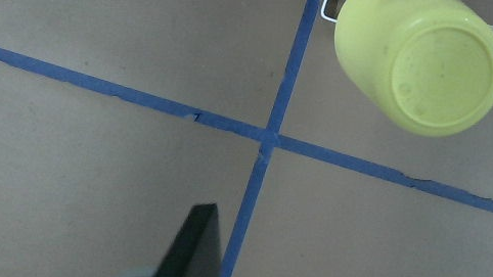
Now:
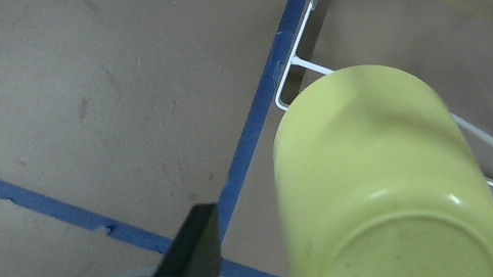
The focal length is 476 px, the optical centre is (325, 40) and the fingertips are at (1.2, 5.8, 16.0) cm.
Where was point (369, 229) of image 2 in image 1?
[420, 36]
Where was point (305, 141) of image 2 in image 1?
[369, 12]
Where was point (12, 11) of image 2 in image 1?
out of view
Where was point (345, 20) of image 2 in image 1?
out of view
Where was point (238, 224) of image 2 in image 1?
[293, 109]
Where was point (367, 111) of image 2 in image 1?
out of view
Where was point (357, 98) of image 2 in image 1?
out of view
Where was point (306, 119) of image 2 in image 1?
out of view
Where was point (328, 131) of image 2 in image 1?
[383, 0]
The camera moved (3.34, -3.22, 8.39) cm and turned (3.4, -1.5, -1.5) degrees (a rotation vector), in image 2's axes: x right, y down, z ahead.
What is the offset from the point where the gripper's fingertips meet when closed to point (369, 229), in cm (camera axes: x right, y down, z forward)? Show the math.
In image 1: (420, 36)
Lens distortion: small
Without the rotation = (420, 36) rotated by (-3.4, 1.5, 1.5) degrees = (433, 67)
Shift in y = 67 - 229 = -162 px
Pixels from centre = 67 - 40 = 27 px
Depth = (focal length * move down - pixels from centre * move ahead) / shift = (476 * (-3.22) - 27 * 8.39) / (-162) = (-1532.72 - 226.53) / (-162) = -1759.25 / (-162) = 10.9 cm
Right of the camera = (x - centre x) * depth / focal length = (369 - 325) * 10.9 / 476 = 1.0 cm
Down from the camera = (y - centre y) * depth / focal length = (229 - 40) * 10.9 / 476 = 4.3 cm
Offset = (right, down, depth) - fingertips = (1.0, 4.3, 10.9) - (1.2, 5.8, 16.0) = (-0.2, -1.5, -5.1) cm
Between the fingers? no
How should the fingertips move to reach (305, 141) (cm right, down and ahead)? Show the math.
In image 1: (369, 12)
Lens distortion: small
Without the rotation = (369, 12) rotated by (-3.4, 1.5, 1.5) degrees = (382, 42)
Shift in y = 42 - 141 = -99 px
Pixels from centre = 42 - 40 = 2 px
Depth = (focal length * move down - pixels from centre * move ahead) / shift = (476 * (-3.22) - 2 * 8.39) / (-99) = (-1532.72 - 16.78) / (-99) = -1549.5 / (-99) = 15.7 cm
Right of the camera = (x - centre x) * depth / focal length = (305 - 325) * 15.7 / 476 = -0.7 cm
Down from the camera = (y - centre y) * depth / focal length = (141 - 40) * 15.7 / 476 = 3.3 cm
Offset = (right, down, depth) - fingertips = (-0.7, 3.3, 15.7) - (1.2, 5.8, 16.0) = (-1.9, -2.5, -0.3) cm
Between the fingers? no
